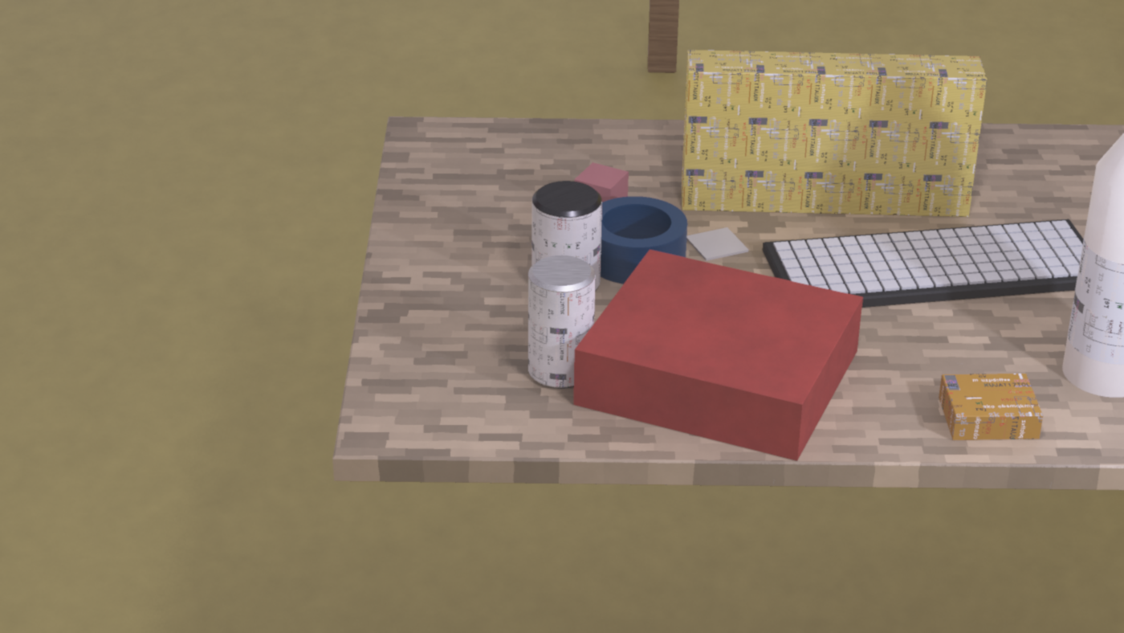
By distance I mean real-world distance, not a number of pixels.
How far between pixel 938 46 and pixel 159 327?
5.924 ft

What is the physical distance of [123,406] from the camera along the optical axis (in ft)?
10.68

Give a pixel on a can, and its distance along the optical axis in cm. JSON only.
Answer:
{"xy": [558, 316], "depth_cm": 206.5}

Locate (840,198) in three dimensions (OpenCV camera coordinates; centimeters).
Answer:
(31.9, -13.5, 240.5)

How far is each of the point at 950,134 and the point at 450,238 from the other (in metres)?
0.57

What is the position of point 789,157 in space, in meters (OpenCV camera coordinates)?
(0.258, -0.179, 2.378)

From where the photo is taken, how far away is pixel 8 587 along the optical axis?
289.0 cm

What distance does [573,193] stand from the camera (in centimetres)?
222.7

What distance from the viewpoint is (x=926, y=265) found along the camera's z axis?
2.29 m

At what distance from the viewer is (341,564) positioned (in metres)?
2.94

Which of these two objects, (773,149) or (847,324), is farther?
(773,149)

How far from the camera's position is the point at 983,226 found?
236.9 cm

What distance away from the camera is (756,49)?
14.245 feet

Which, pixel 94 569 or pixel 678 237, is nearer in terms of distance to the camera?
pixel 678 237

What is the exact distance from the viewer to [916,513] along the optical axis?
10.000 ft

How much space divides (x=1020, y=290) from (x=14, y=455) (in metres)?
1.60

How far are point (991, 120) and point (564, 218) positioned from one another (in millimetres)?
2086

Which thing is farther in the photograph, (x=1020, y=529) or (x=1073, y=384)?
(x=1020, y=529)
